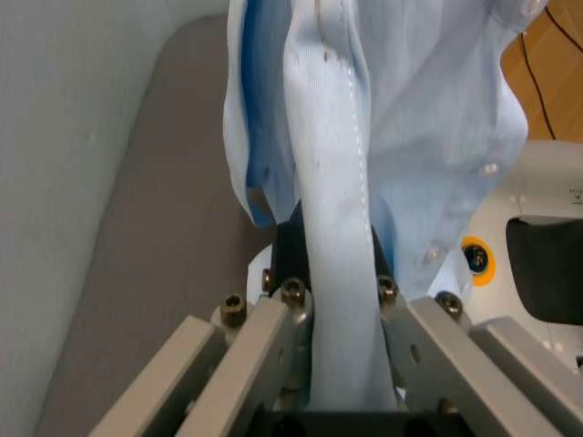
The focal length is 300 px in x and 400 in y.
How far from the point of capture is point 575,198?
59.6 cm

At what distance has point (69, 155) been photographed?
1.513 ft

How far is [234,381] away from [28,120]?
1.634 ft

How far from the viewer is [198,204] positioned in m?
0.517

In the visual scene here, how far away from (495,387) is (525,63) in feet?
4.468

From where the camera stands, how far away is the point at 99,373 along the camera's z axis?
0.427 m

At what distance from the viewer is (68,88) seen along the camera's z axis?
18.11 inches

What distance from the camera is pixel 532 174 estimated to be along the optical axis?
2.047 ft

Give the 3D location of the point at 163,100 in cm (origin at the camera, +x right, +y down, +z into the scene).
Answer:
(-26.2, -18.4, 61.6)

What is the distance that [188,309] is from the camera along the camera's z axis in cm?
45.3

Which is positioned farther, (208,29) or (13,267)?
(208,29)

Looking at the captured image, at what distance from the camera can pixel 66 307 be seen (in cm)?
45.5

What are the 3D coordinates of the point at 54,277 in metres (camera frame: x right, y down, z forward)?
(-0.350, 0.067, 0.436)

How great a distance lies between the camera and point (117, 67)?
558 mm

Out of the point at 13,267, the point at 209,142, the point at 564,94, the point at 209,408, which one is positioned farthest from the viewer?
the point at 564,94

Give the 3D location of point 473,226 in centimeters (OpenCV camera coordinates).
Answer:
(36.6, 1.3, 58.2)

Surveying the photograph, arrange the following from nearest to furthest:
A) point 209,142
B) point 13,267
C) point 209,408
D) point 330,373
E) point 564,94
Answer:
point 209,408
point 330,373
point 13,267
point 209,142
point 564,94

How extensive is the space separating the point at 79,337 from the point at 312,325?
0.493 metres

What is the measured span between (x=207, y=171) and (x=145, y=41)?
0.287 metres

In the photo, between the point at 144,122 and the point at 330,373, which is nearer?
the point at 330,373

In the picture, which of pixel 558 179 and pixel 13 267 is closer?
pixel 13 267

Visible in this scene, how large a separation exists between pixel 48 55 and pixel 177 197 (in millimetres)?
234

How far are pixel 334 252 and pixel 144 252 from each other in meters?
0.468
